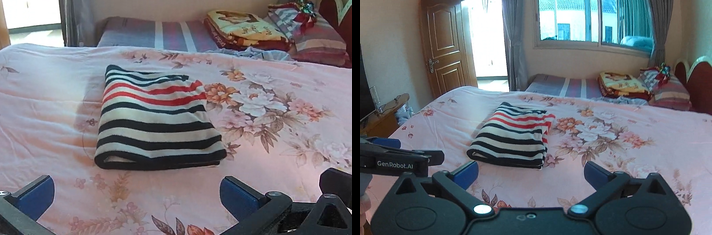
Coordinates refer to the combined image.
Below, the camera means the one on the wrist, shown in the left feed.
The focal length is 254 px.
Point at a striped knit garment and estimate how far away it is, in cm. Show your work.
Position in the image: (155, 120)
Edge pixels: (100, 115), (217, 130)
Apparent span = √((217 - 100)² + (130 - 115)²) = 118 px
Real span ≈ 21.1 cm
Distance from the camera = focal length · real span / apparent span = 254 · 21.1 / 118 = 45.4 cm
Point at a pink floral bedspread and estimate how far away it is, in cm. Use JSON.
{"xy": [3, 126], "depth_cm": 47.8}
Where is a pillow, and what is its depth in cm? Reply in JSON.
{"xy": [314, 35], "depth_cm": 132.3}
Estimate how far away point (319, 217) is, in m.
0.067
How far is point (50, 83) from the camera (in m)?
0.620
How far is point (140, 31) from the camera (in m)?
1.784
